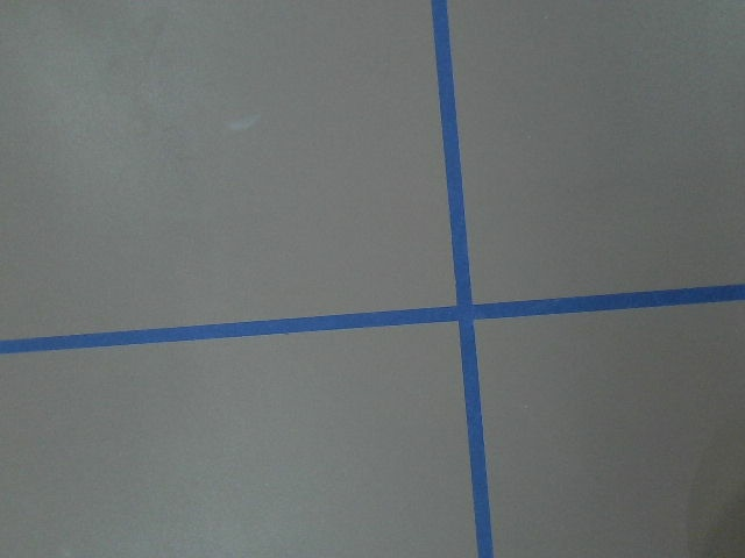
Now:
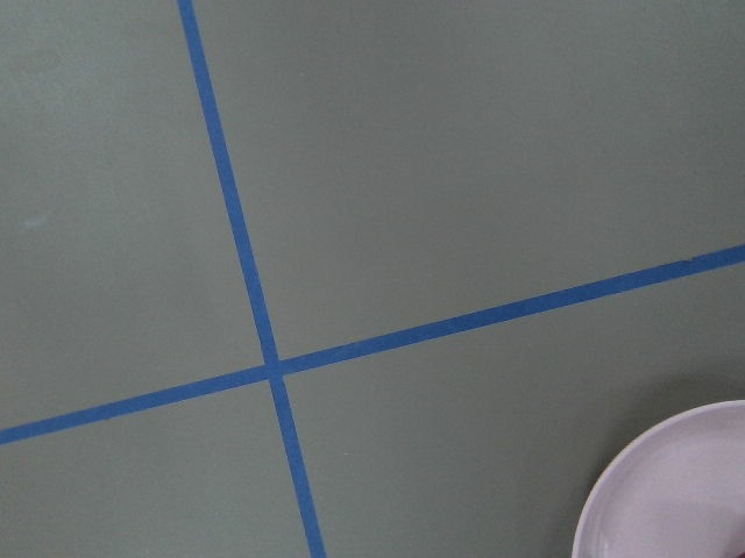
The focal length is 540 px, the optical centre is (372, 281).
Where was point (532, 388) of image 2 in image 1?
[729, 373]
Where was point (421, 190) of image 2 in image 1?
[652, 156]
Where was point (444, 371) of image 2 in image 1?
[641, 342]
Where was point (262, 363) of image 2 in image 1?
[454, 304]
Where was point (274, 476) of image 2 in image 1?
[447, 415]
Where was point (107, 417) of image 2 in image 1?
[287, 332]
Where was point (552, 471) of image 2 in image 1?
[732, 456]
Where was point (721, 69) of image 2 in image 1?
out of view
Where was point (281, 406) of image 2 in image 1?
[466, 349]
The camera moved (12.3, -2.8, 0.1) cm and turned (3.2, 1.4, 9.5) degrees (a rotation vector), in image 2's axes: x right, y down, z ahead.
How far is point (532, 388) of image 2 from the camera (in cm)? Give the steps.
In image 1: (729, 373)
Lens distortion: small
Without the rotation = (729, 373) rotated by (-3.2, -1.4, -9.5) degrees = (726, 344)
Shift in x = 726 − 532 = 194 px
Pixels from centre = 726 − 372 = 354 px
Depth = (focal length × move right − pixels from centre × move ahead) / shift = (540 × 12.3 − 354 × 0.1) / 194 = (6642 − 35.4) / 194 = 6606.6 / 194 = 34.1 cm
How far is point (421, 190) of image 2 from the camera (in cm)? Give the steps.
In image 1: (652, 156)
Lens distortion: small
Without the rotation = (652, 156) rotated by (-3.2, -1.4, -9.5) degrees = (611, 146)
Shift in x = 611 − 421 = 190 px
Pixels from centre = 611 − 372 = 239 px
Depth = (focal length × move right − pixels from centre × move ahead) / shift = (540 × 12.3 − 239 × 0.1) / 190 = (6642 − 23.9) / 190 = 6618.1 / 190 = 34.8 cm
